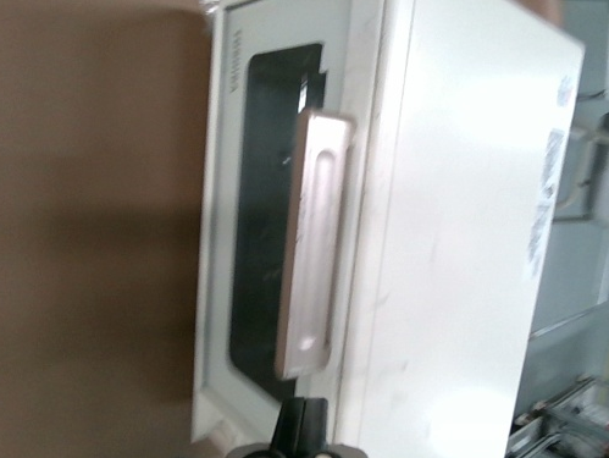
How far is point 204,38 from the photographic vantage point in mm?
382

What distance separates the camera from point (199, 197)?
1.307 ft

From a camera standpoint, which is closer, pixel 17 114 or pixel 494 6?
pixel 494 6

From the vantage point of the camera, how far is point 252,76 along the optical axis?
1.071 feet

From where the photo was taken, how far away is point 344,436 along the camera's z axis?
0.246m

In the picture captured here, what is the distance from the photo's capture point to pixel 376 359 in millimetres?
249

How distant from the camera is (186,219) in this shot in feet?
1.292

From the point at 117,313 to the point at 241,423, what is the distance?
0.128 m

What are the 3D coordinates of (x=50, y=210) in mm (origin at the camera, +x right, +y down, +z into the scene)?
(-172, -12, 333)

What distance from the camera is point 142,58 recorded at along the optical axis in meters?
0.355

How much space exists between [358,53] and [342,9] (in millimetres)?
31

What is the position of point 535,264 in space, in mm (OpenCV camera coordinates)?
(177, 27, 346)

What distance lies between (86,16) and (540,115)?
12.27 inches

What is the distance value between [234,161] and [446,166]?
15.6 cm

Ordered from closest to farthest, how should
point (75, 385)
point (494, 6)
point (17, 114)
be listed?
1. point (494, 6)
2. point (17, 114)
3. point (75, 385)

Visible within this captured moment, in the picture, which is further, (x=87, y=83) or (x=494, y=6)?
(x=87, y=83)

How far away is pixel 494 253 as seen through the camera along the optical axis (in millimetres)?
306
